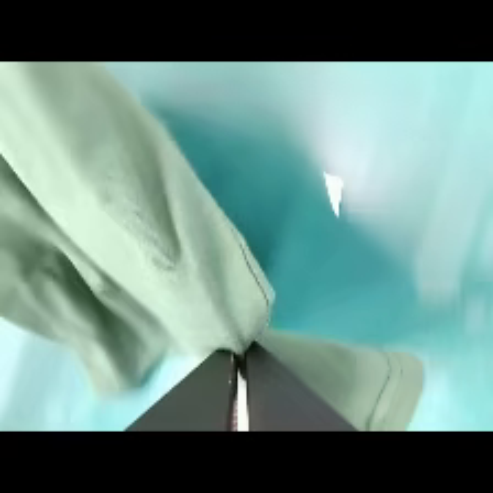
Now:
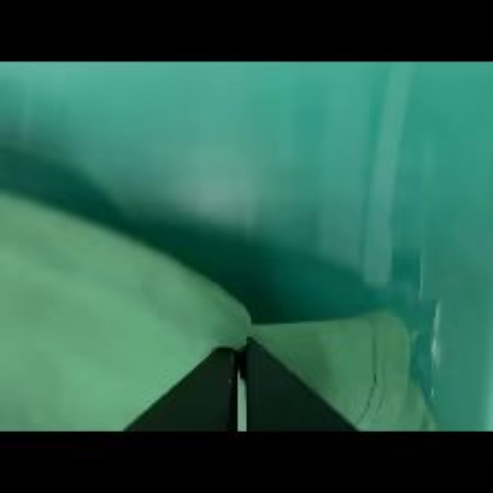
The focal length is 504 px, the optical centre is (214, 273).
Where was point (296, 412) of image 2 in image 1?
on the gripper
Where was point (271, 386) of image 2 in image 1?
on the gripper
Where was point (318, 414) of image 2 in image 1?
on the gripper
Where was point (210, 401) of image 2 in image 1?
on the gripper
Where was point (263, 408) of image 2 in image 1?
on the gripper
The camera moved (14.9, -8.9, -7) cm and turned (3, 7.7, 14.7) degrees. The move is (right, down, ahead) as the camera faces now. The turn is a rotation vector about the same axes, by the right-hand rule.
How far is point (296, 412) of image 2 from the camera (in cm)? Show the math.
Match in image 1: it moves with the camera, so can't triangulate
Depth ≈ 11.3 cm
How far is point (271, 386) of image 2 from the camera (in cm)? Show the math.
Match in image 1: it moves with the camera, so can't triangulate
Depth ≈ 12.9 cm
